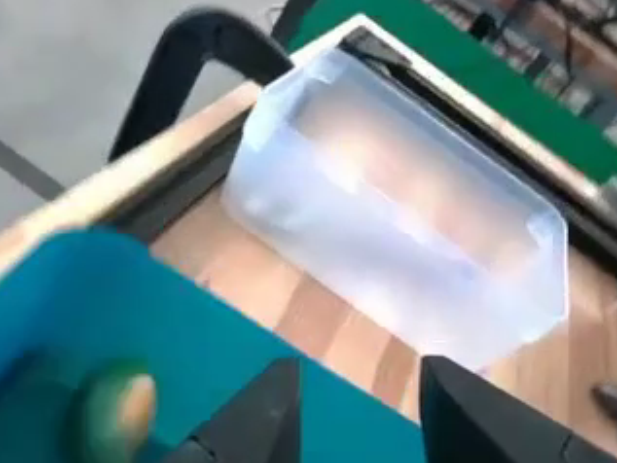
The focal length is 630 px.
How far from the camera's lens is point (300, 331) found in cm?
30.2

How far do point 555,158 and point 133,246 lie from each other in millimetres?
567

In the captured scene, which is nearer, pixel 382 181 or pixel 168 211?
pixel 168 211

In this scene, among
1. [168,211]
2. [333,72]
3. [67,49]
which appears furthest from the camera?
[67,49]

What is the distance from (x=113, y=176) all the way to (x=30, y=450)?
0.14 metres

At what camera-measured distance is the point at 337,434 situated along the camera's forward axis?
20.7 centimetres

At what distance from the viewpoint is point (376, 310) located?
0.34 m

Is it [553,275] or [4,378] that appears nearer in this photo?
[4,378]

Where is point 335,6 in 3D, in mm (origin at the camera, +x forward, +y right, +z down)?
(1500, 63, -519)

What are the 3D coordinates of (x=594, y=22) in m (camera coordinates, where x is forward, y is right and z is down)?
(1.538, 0.683, -0.498)

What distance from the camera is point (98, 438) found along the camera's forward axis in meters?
0.20

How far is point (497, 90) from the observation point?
132.2 cm

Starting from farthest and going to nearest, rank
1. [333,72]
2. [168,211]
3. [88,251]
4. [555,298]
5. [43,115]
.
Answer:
[43,115]
[333,72]
[555,298]
[168,211]
[88,251]

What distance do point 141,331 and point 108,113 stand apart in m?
1.68

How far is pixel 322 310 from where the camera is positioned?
32.1 cm

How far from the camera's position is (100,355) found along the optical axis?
21.4 centimetres

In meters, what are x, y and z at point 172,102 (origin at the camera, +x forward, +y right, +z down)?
(0.414, -0.088, -0.083)

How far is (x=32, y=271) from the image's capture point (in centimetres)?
17.5

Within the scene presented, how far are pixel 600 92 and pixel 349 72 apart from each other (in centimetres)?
126.1

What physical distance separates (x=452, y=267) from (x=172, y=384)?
0.15 meters

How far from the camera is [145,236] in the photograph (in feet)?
0.91

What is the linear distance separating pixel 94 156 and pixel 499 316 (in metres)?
1.46

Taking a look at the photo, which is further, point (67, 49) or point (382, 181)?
point (67, 49)
